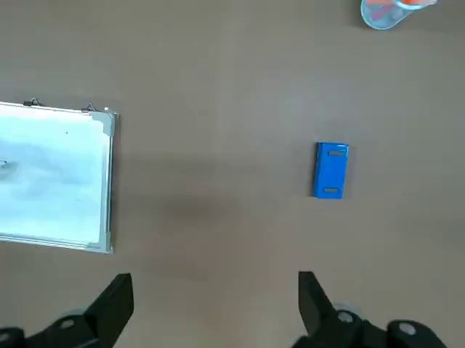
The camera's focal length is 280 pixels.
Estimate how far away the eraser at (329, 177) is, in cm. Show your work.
True size ≈ 10.9 cm
Edge pixels: (328, 198), (332, 142)
Size in the image = √((332 − 328)² + (198 − 142)²) = 56 px
Depth = focal length × true size ÷ size in the image = 280 × 10.9 ÷ 56 = 54.5 cm
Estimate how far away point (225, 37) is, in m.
0.541
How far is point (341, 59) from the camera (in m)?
0.538
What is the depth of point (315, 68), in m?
0.543
